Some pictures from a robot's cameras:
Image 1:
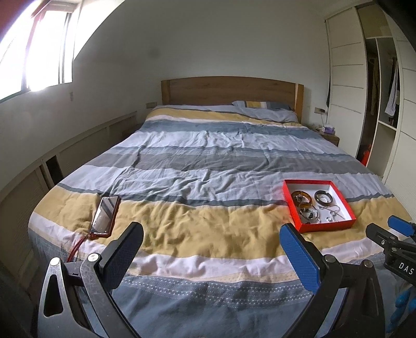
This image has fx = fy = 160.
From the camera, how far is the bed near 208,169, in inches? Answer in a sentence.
From where the picture was taken, the bed near 208,169 is about 24.6 in away.
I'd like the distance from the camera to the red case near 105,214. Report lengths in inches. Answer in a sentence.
The camera is separated from the red case near 105,214 by 15.8 in.
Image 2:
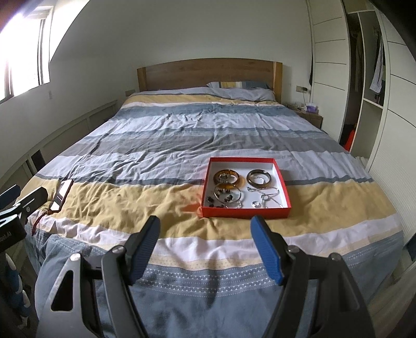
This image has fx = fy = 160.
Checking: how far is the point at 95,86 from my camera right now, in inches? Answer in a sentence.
The camera sees the point at 95,86 at a depth of 56.5 in.
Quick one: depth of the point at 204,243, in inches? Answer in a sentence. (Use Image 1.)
Relative to the camera, the point at 204,243 sits at a depth of 13.1 in.
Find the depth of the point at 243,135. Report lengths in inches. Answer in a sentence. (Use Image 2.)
The point at 243,135 appears at a camera distance of 27.9 in.
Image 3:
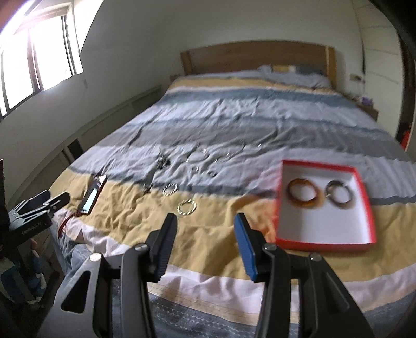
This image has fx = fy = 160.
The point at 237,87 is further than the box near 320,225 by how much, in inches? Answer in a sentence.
Relative to the box near 320,225, the point at 237,87 is further back by 37.1 in.
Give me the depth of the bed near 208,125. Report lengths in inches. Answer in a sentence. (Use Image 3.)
The bed near 208,125 sits 25.3 in from the camera.
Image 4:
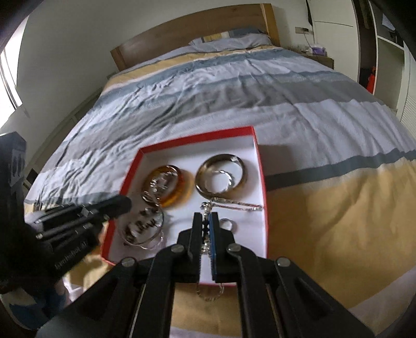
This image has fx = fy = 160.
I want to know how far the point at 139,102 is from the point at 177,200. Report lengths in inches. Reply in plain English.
Straight-line distance, the point at 139,102 to the point at 177,200: 21.3 in.
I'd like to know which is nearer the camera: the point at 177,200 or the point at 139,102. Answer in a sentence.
Weighing the point at 177,200 against the point at 139,102 for camera distance, the nearer is the point at 177,200.
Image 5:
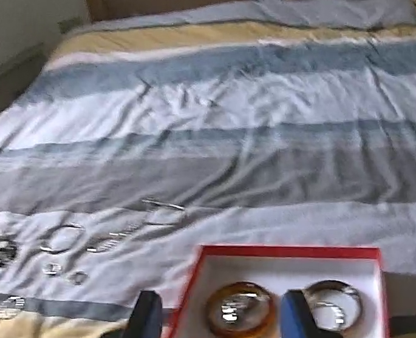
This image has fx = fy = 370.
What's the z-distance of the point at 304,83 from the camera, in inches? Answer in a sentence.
The point at 304,83 sits 35.6 in from the camera.
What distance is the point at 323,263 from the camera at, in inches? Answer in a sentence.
Looking through the camera, the point at 323,263 is about 15.5 in away.
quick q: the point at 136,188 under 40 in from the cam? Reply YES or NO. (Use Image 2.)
YES
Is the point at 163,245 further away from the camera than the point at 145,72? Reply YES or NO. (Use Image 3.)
NO
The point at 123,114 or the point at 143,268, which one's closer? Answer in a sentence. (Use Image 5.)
Weighing the point at 143,268 against the point at 123,114 for camera distance, the nearer is the point at 143,268.
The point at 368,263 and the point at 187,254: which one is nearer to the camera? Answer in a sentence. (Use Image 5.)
Looking at the point at 368,263 and the point at 187,254, the camera sits closer to the point at 368,263.
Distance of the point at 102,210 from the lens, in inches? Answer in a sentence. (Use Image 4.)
The depth of the point at 102,210 is 5.2 in.
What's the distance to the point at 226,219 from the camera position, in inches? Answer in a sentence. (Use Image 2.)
The estimated depth of the point at 226,219 from the camera is 13.5 in.
